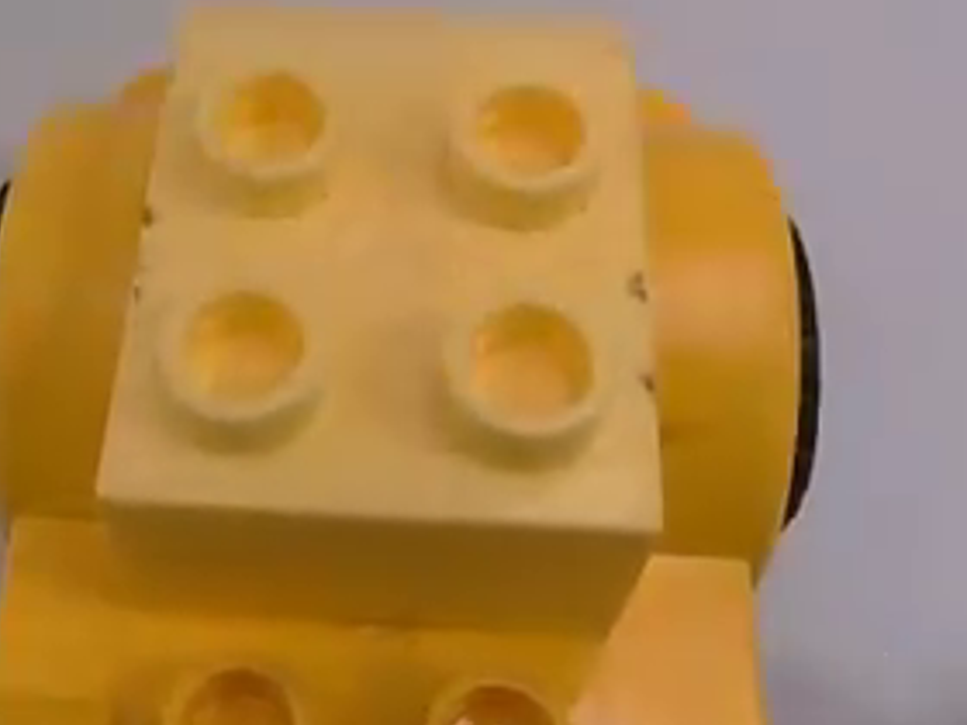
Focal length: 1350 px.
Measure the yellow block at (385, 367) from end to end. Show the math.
Actual size: about 4.1 cm
Edge pixels: (374, 620), (401, 20)
Size in the image = sqrt((401 - 374)^2 + (620 - 20)^2) = 601 px
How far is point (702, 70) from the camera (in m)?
0.143
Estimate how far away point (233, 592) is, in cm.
8.5
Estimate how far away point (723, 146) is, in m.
0.101
